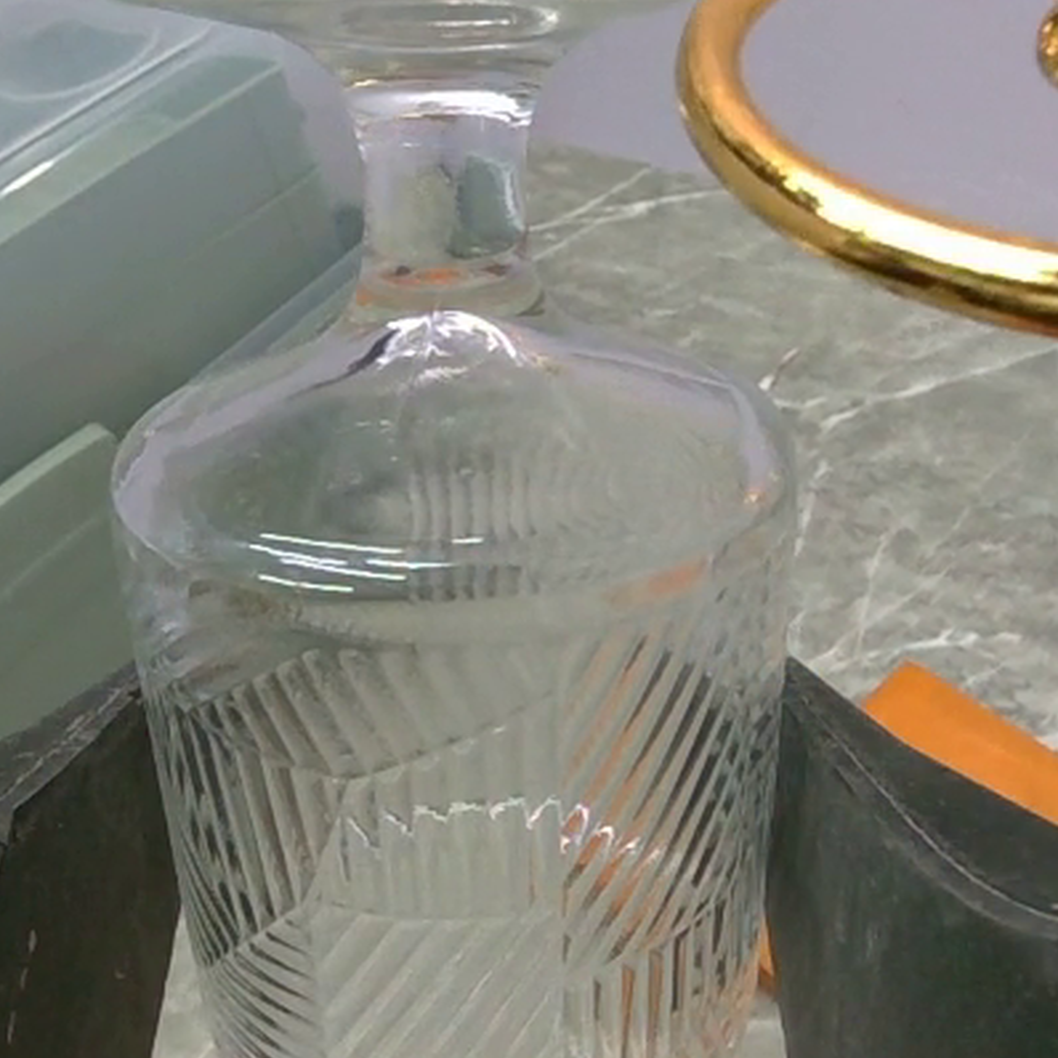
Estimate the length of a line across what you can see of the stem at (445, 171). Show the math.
True size ~ 1.8 cm
Edge pixels: (442, 88), (451, 309)
Size in pixels = sqrt((451 - 442)**2 + (309 - 88)**2) = 221 px
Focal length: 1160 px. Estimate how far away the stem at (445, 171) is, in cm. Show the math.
Distance = focal length * true size / size in pixels = 1160 * 1.8 / 221 = 9.4 cm
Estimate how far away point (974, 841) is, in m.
0.09
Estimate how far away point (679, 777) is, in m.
0.11
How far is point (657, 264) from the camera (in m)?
0.64
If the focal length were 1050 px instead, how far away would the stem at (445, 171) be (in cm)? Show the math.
Distance = focal length * true size / size in pixels = 1050 * 1.8 / 221 = 8.6 cm
